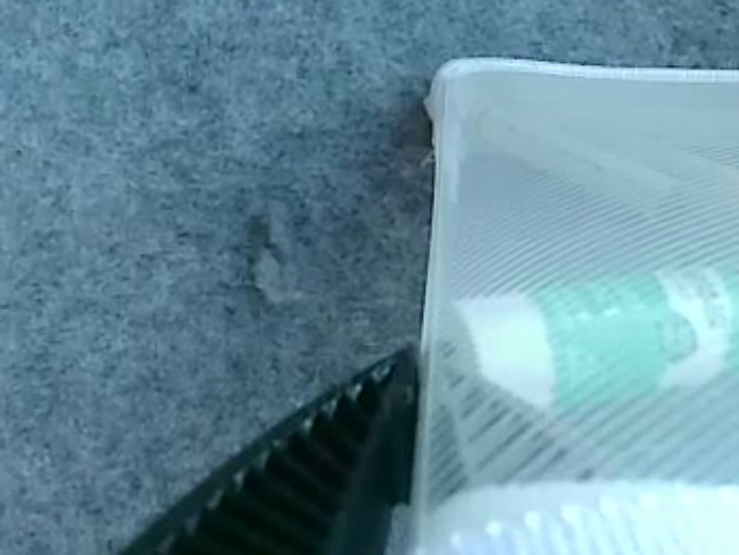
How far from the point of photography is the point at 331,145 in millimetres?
277

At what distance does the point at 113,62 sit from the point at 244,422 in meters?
0.111

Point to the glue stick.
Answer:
(682, 331)

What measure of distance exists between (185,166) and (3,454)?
0.089 metres

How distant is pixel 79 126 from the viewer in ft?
0.907

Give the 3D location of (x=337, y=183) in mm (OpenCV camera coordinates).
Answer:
(-9, -27, 274)

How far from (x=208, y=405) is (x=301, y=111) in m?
0.087

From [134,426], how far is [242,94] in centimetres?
9.8

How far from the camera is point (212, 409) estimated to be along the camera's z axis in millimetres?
260

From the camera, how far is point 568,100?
26.1 centimetres

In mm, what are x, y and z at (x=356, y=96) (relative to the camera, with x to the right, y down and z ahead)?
(-4, -53, 280)

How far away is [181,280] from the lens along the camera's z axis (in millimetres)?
267

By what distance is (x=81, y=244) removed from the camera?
269mm

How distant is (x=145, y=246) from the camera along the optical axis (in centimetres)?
26.9

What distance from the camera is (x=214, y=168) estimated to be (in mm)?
274
